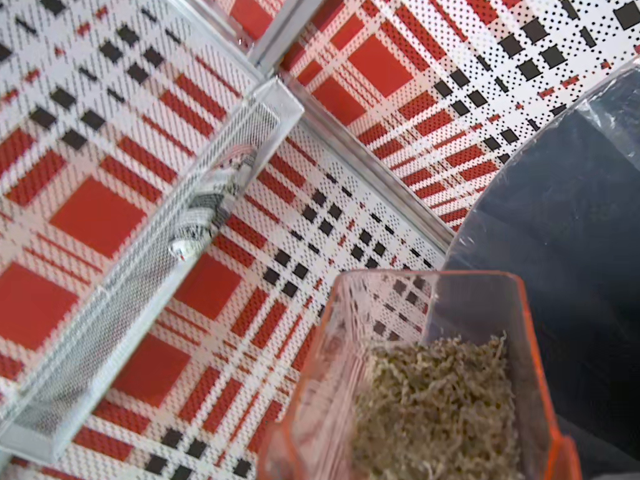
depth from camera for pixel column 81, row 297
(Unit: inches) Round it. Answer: 22 in
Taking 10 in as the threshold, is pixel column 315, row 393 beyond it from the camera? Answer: No
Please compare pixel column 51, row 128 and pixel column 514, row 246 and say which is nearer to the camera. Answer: Pixel column 514, row 246
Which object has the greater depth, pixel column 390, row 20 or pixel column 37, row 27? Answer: Pixel column 37, row 27
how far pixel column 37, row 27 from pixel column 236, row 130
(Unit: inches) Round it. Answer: 10 in
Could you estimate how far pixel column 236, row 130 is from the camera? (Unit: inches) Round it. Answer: 22 in
